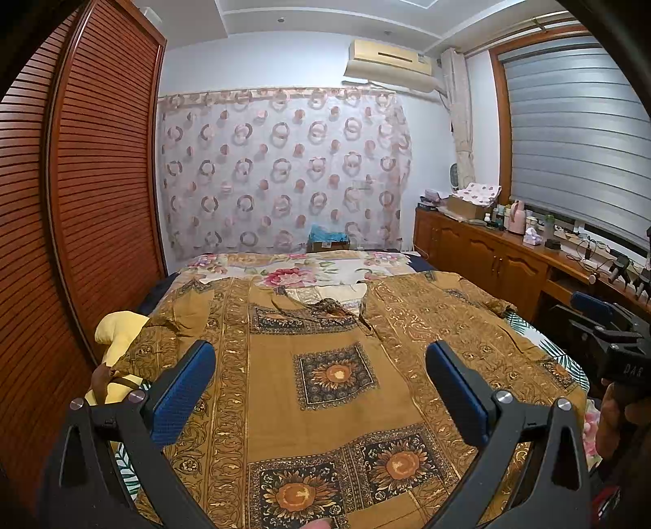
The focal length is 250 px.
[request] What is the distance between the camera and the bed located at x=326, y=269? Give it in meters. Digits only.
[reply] 1.35
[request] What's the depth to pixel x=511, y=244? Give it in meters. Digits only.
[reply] 1.18
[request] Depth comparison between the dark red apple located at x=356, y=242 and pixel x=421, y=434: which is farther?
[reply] dark red apple not visible
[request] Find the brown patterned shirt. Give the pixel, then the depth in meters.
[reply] x=326, y=366, 0.32 meters
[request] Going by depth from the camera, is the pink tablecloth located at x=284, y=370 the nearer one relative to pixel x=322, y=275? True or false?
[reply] pink tablecloth not visible
